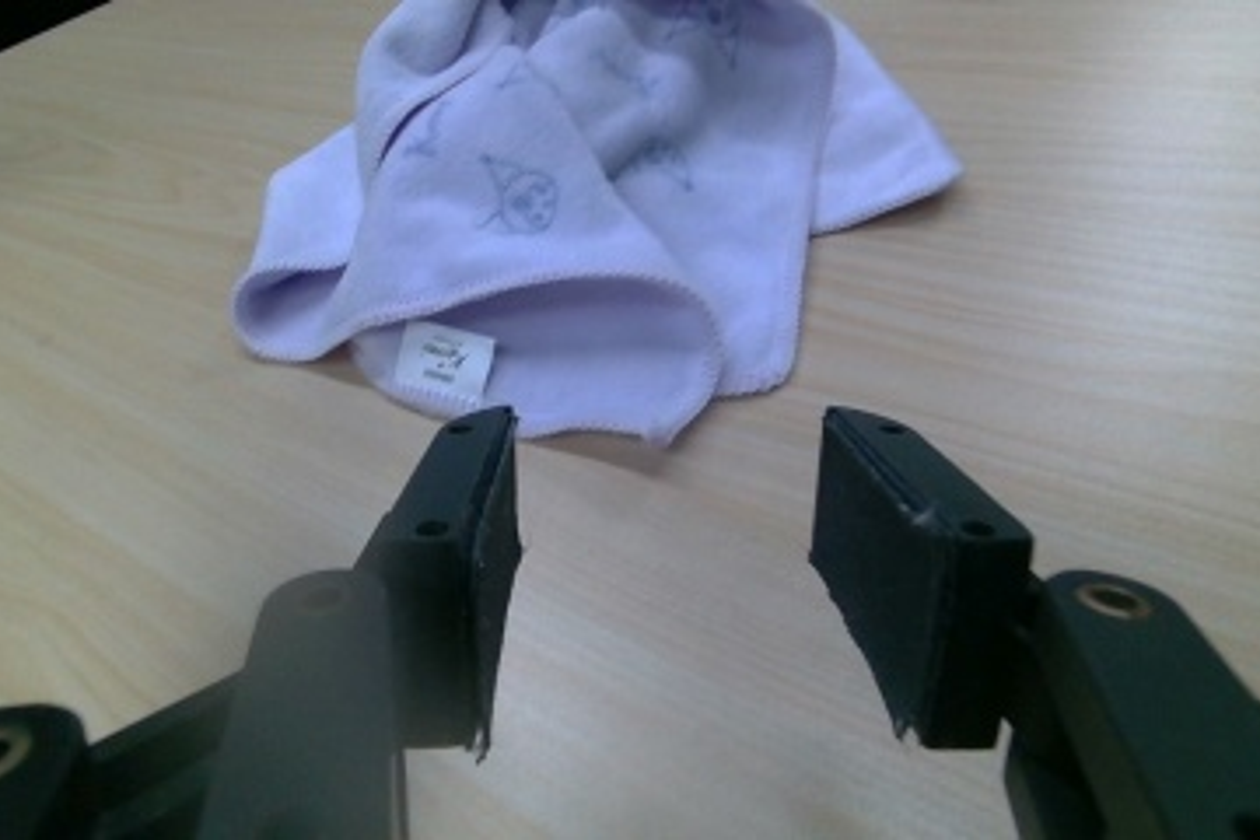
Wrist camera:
### What width must the gripper clear to close on the small label in cm? Number only.
1.8

### The cloth is how far from the camera in cm? Number only.
22.6

### Depth estimate for the small label, please. Measure in cm. Number only.
22.1

